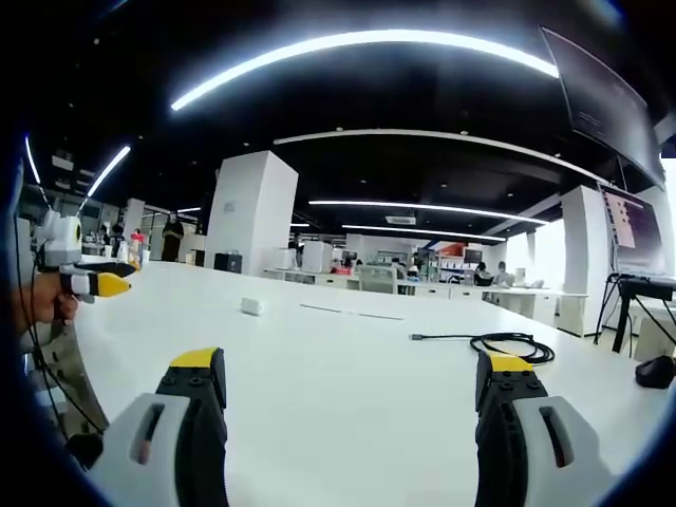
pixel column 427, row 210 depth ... 500cm
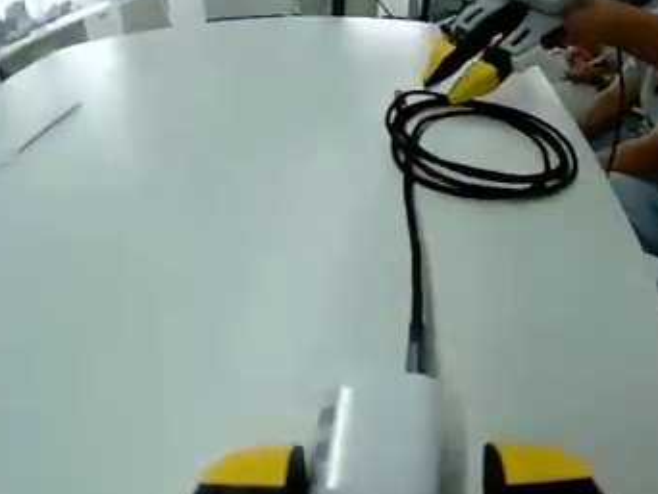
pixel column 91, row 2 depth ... 389cm
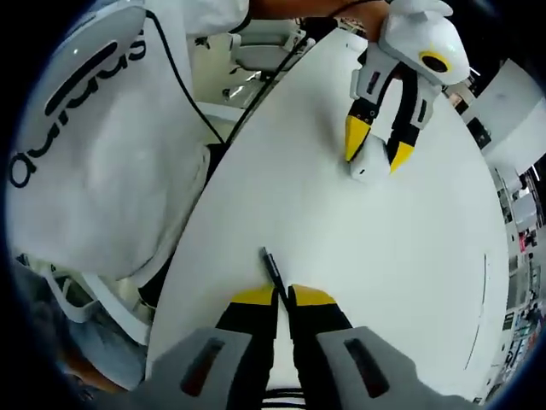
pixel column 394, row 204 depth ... 18cm
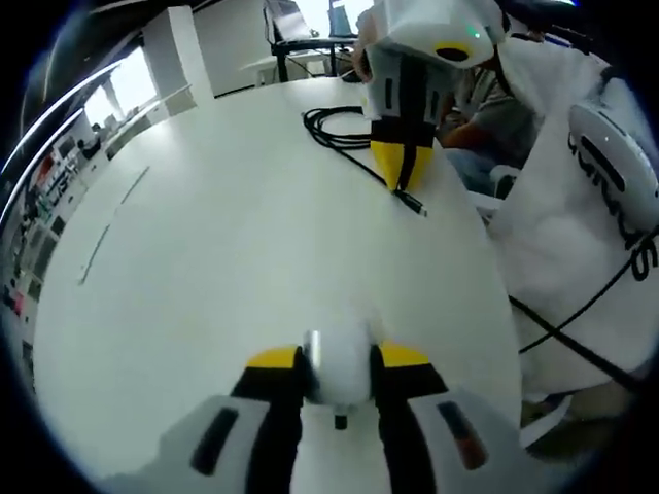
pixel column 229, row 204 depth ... 22cm
